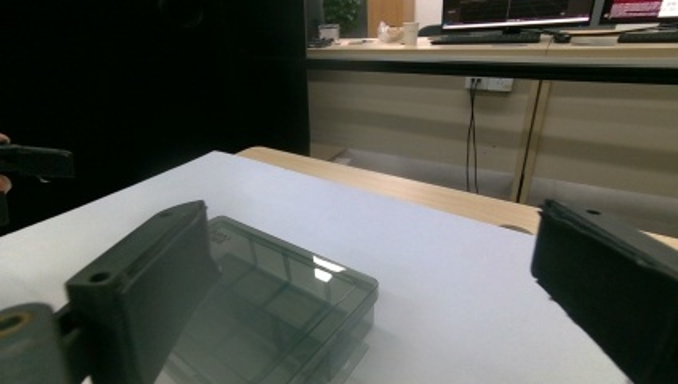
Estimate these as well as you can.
[request] Range to the spot at pixel (490, 148)? [millimetres] Roughly is fine. Return JSON.
[reply] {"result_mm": 1472}
[request] how far the spot at pixel (311, 183) from the box at (280, 312)
[millimetres] Roughly is fine. Return JSON.
[reply] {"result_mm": 255}
[request] Calculate the distance from the spot at pixel (490, 148) to the spot at pixel (263, 207). [millimetres] Roughly is fine. Return JSON.
[reply] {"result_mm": 1258}
[request] depth from camera for the box at (280, 312)
[millimetres] Roughly is fine. Return JSON.
[reply] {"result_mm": 309}
